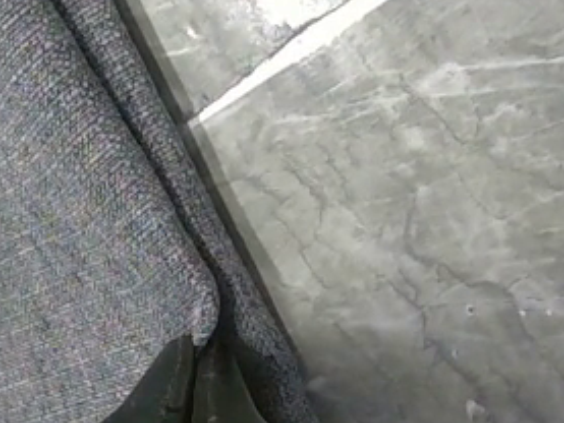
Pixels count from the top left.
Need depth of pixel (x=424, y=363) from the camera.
14.1 cm.
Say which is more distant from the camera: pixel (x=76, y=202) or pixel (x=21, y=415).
Pixel (x=21, y=415).
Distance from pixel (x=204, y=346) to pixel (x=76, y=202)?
3.7 cm.
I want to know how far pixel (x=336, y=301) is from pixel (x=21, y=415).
8.1 cm.
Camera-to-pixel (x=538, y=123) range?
12.2 cm.
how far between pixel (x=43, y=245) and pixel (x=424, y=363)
7.7 cm.
